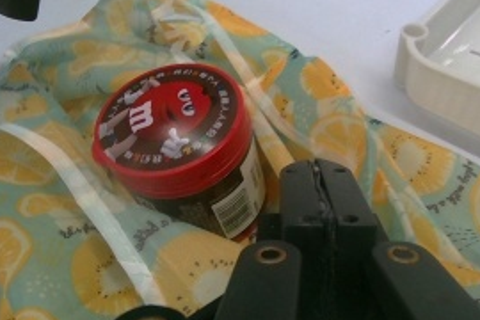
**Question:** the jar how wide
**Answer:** Approx. 7.3 centimeters

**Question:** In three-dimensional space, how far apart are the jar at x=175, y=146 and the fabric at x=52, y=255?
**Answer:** Approx. 7.5 centimeters

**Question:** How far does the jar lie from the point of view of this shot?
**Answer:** Approx. 14.9 centimeters

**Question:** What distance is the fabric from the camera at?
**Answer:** Approx. 16.5 centimeters

